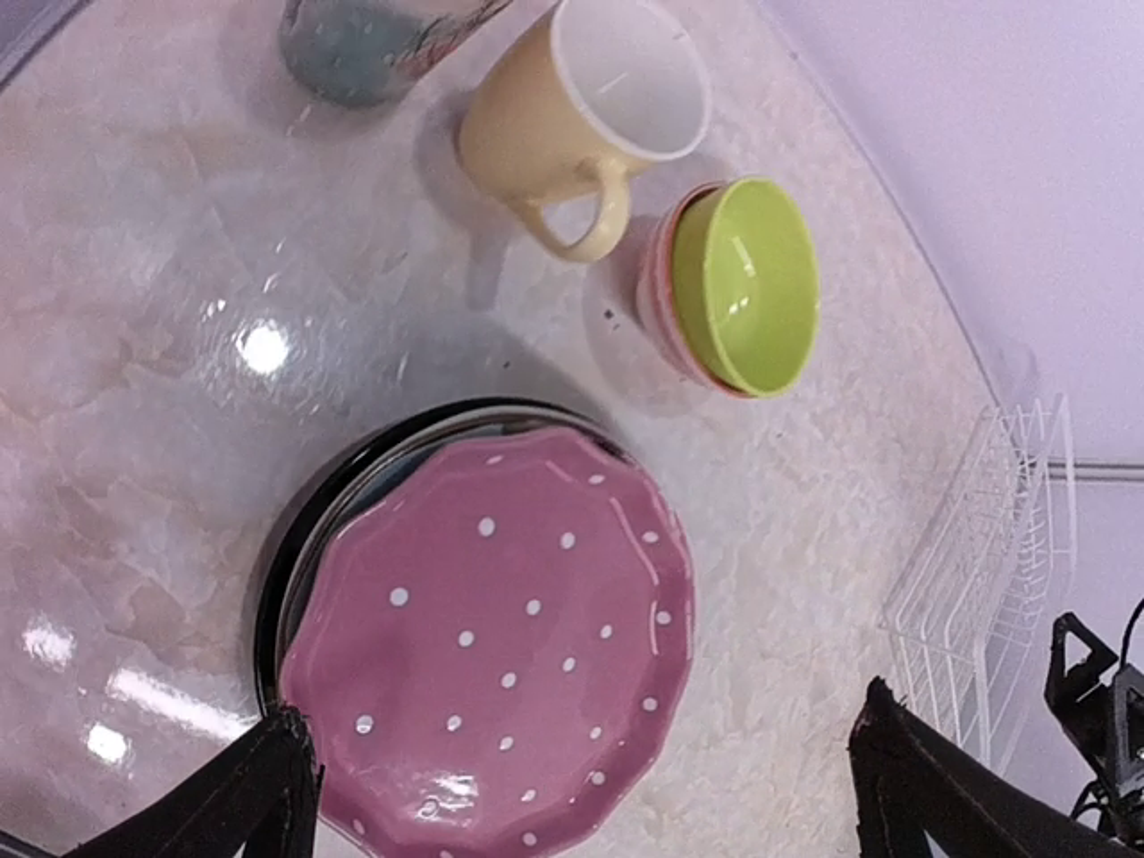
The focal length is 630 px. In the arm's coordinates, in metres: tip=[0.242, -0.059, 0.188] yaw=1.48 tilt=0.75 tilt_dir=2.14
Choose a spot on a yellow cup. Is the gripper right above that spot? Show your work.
Yellow cup: at (637, 75)
Where the gripper would land: (350, 580)
Error right in the image ~ 0.124 m
Error up in the image ~ 0.207 m
Image right, in the arm's axes = (cos(yaw), sin(yaw)) = (cos(1.48), sin(1.48)) = (0.091, 0.996)
Image up, in the arm's axes = (-sin(yaw), cos(yaw)) = (-0.996, 0.091)
Move = error right * image right + error up * image up = 0.124 * (0.091, 0.996) + 0.207 * (-0.996, 0.091) = (-0.195, 0.142) m
Target = tip + move = (0.242, -0.059) + (-0.195, 0.142) = (0.047, 0.083) m
Distance to move = sqrt((-0.195)**2 + 0.142**2) = 0.241 m
Lined up (within 0.02 m)? 0.241 >= 0.02, so no
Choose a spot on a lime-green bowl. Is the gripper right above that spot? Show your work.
Lime-green bowl: at (744, 269)
Where the gripper would land: (350, 580)
Error right in the image ~ 0.232 m
Error up in the image ~ 0.136 m
Image right, in the arm's axes = (cos(yaw), sin(yaw)) = (cos(1.48), sin(1.48)) = (0.091, 0.996)
Image up, in the arm's axes = (-sin(yaw), cos(yaw)) = (-0.996, 0.091)
Move = error right * image right + error up * image up = 0.232 * (0.091, 0.996) + 0.136 * (-0.996, 0.091) = (-0.114, 0.243) m
Target = tip + move = (0.242, -0.059) + (-0.114, 0.243) = (0.128, 0.184) m
Distance to move = sqrt((-0.114)**2 + 0.243**2) = 0.268 m
Lined up (within 0.02 m)? 0.268 >= 0.02, so no
